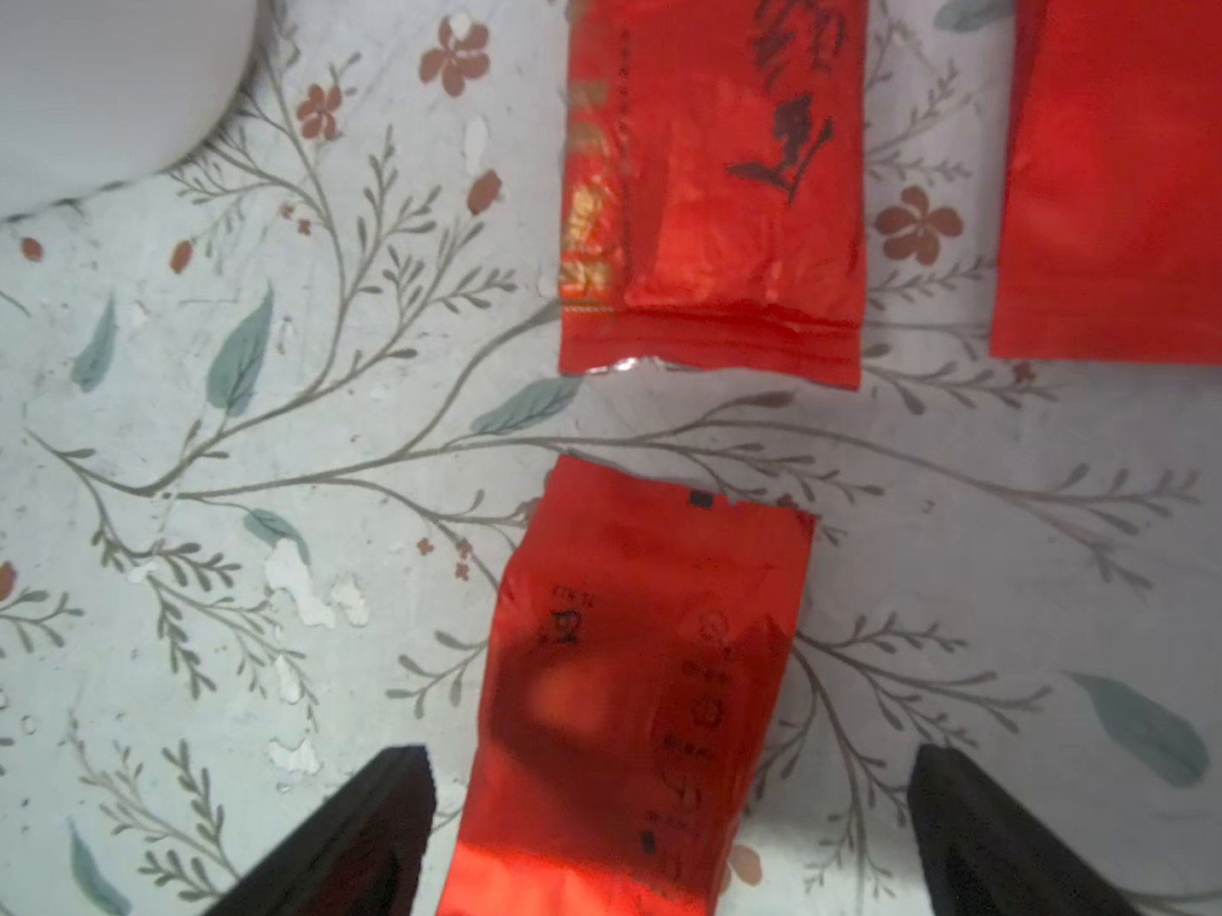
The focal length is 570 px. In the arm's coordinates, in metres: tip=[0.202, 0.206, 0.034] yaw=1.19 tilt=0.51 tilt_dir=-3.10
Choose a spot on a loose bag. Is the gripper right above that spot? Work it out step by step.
Loose bag: pixel (636, 710)
Where the gripper would land: (683, 760)
Offset right in the image ~ -0.008 m
Offset up in the image ~ 0.007 m
Image right, in the arm's axes = (cos(yaw), sin(yaw)) = (cos(1.19), sin(1.19)) = (0.372, 0.928)
Image up, in the arm's axes = (-sin(yaw), cos(yaw)) = (-0.928, 0.372)
Move = offset right * image right + offset up * image up = -0.008 * (0.372, 0.928) + 0.007 * (-0.928, 0.372) = (-0.009, -0.005) m
New position = tip + move = (0.202, 0.206) + (-0.009, -0.005) = (0.193, 0.201) m
Distance to move = sqrt((-0.009)**2 + (-0.005)**2) = 0.010 m
Lined up (within 0.02 m)? 0.010 < 0.02, so yes
